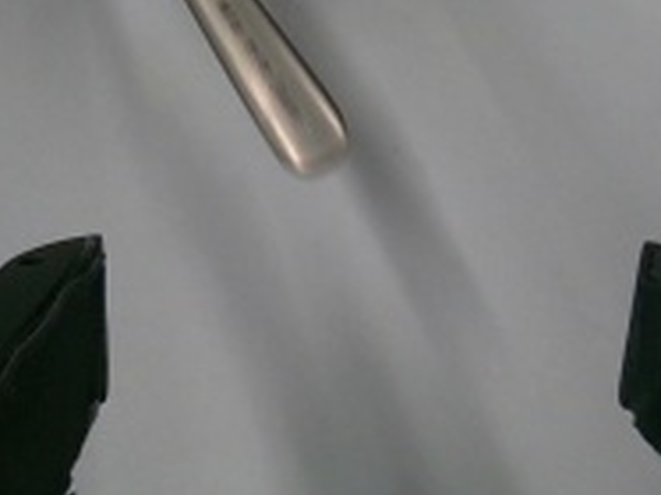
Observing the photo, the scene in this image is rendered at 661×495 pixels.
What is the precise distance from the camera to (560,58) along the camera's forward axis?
18.4 cm

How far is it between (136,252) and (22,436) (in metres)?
0.11

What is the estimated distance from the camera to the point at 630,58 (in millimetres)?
181

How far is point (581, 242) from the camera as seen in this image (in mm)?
161

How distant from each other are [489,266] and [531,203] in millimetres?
18

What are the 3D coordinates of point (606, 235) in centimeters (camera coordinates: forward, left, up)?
(16.1, -5.6, 0.3)

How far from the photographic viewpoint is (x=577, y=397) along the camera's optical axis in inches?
5.78

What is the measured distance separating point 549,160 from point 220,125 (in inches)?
3.08

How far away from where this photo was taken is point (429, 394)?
15.1 centimetres

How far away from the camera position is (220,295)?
168 millimetres

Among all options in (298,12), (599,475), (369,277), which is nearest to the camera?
(599,475)

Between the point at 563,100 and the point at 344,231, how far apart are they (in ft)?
0.19

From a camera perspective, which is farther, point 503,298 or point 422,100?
point 422,100

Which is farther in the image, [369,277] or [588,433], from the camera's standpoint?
[369,277]

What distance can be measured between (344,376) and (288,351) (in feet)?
0.04

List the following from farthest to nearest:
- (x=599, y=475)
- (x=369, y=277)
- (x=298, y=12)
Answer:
(x=298, y=12) → (x=369, y=277) → (x=599, y=475)

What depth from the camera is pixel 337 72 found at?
192mm

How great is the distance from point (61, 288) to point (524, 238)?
0.11m

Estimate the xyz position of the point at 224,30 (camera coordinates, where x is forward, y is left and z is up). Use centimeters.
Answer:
(13.6, 1.9, 3.9)

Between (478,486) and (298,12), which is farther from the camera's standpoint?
(298,12)

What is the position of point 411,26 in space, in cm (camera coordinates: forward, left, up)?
(19.5, -2.1, 5.6)

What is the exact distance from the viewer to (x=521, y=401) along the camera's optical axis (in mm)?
148

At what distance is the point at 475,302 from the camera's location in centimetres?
15.8
